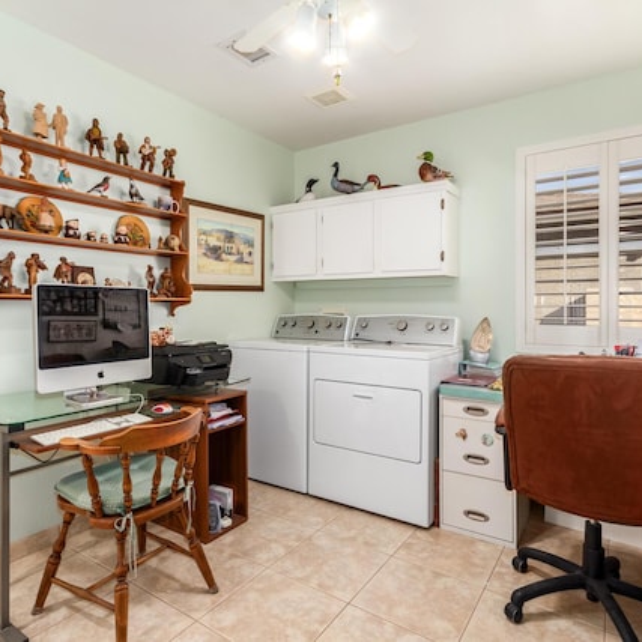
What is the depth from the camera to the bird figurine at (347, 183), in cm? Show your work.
Opposite edges: (331, 165), (364, 189)
Actual size across the line of sight: about 28.7 cm
Size in pixels = sqrt((364 - 331)^2 + (189 - 165)^2) = 41 px
Focal length: about 470 px
Distance = focal length * actual size / size in pixels = 470 * 28.7 / 41 = 329.0 cm
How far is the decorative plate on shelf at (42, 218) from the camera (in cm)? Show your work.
Opposite edges: (17, 214), (62, 214)
Actual size across the line of sight: about 20.9 cm
Size in pixels = 62 - 17 = 45 px
Distance = focal length * actual size / size in pixels = 470 * 20.9 / 45 = 218.3 cm
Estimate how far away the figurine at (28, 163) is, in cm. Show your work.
Opposite edges: (24, 150), (28, 180)
Actual size across the line of sight: about 13.6 cm
Size in pixels = sqrt((28 - 24)^2 + (180 - 150)^2) = 30 px
Distance = focal length * actual size / size in pixels = 470 * 13.6 / 30 = 213.1 cm
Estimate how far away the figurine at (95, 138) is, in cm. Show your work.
Opposite edges: (95, 118), (93, 156)
Actual size across the line of sight: about 19.4 cm
Size in pixels = sqrt((95 - 93)^2 + (156 - 118)^2) = 38 px
Distance = focal length * actual size / size in pixels = 470 * 19.4 / 38 = 239.9 cm
